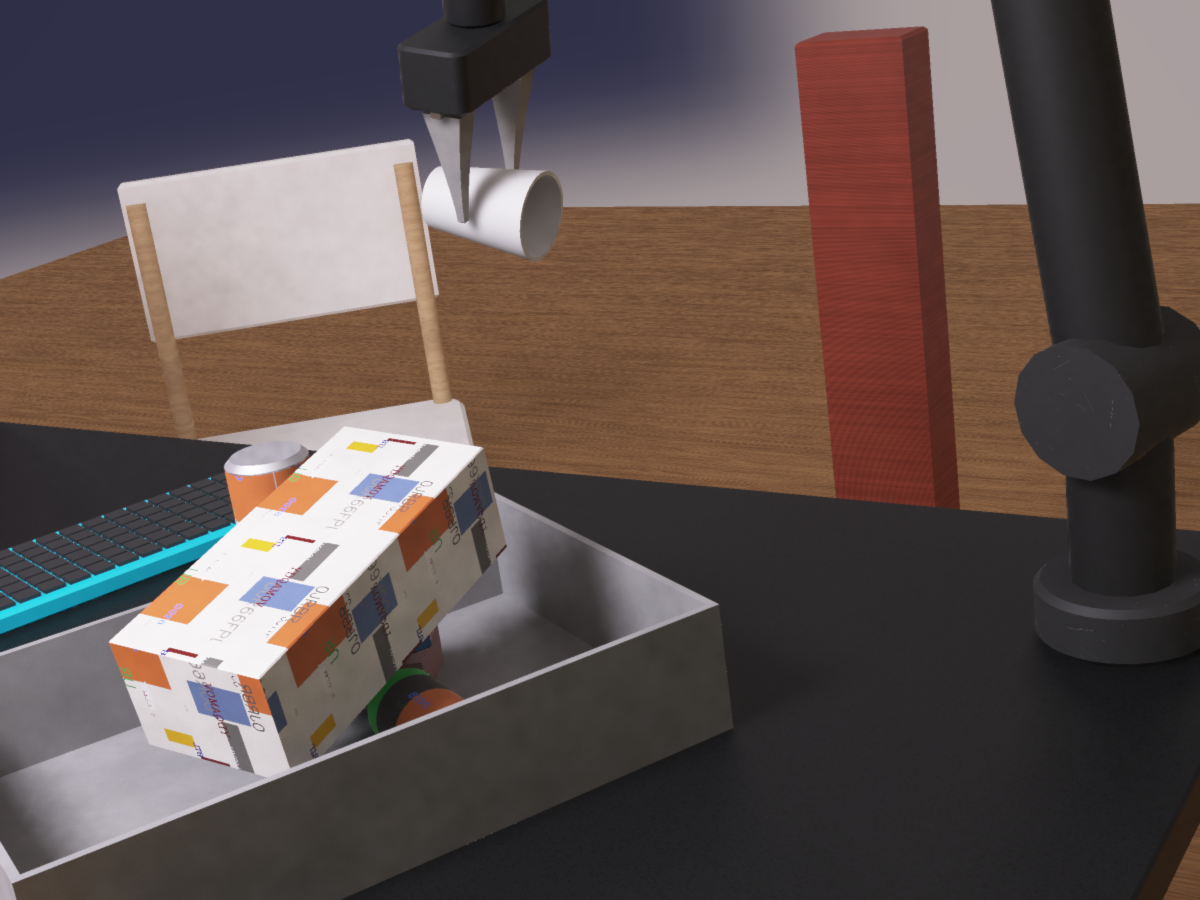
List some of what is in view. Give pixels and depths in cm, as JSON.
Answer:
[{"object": "box", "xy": [311, 601], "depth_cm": 86.9}]

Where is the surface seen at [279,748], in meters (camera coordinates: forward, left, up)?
(0.848, 0.155, -0.145)

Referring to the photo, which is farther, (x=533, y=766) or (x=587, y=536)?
(x=587, y=536)

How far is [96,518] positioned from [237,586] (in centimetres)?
52.9

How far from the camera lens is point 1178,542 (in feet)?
3.651

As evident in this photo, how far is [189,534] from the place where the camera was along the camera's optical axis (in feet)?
4.312

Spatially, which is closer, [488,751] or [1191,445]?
[488,751]

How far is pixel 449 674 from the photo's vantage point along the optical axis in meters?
1.064

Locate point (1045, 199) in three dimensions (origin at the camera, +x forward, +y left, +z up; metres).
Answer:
(0.921, -0.235, 0.132)

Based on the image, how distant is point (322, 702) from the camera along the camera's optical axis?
0.869 metres

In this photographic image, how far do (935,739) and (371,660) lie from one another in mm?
299

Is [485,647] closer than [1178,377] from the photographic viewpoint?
No

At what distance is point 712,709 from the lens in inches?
37.44

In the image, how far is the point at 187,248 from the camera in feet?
8.181

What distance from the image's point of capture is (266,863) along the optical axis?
0.826m

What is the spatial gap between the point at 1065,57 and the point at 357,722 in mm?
538

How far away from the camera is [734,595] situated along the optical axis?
44.29 inches

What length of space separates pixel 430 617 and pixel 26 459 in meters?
0.798
